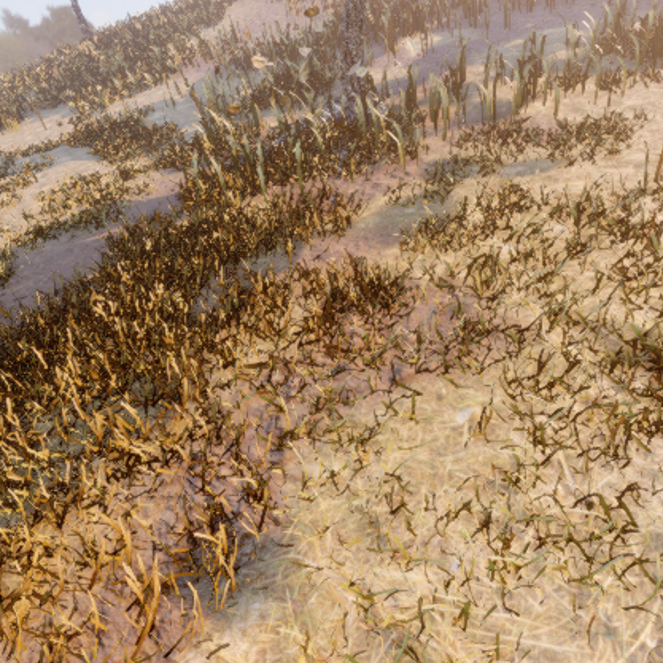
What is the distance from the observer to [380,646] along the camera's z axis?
132 inches

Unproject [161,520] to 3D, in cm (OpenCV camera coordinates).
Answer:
(-162, 180, 455)

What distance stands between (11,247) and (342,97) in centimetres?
842

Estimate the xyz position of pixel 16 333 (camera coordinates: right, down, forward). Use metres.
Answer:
(-4.84, 0.04, 7.56)

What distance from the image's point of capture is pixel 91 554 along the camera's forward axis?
4122 mm

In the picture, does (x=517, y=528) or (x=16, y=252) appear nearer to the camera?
(x=517, y=528)

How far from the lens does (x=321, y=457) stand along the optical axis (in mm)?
4740

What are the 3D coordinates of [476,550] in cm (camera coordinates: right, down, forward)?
(111, 171, 384)

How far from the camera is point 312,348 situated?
5.76m

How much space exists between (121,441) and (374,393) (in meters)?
2.68

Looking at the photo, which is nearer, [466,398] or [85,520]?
[85,520]

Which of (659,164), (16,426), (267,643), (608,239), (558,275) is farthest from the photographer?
(659,164)

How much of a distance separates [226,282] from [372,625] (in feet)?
18.3

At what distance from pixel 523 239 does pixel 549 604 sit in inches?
206

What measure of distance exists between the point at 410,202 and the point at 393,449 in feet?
18.5

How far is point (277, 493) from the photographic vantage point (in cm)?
446

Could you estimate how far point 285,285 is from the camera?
724cm

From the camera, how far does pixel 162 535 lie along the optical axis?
4448mm

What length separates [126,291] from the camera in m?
7.65

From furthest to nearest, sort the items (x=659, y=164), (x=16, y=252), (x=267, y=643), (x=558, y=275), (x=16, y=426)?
(x=16, y=252), (x=659, y=164), (x=558, y=275), (x=16, y=426), (x=267, y=643)

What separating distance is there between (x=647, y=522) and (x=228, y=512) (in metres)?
3.36

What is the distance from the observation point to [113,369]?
5727 mm
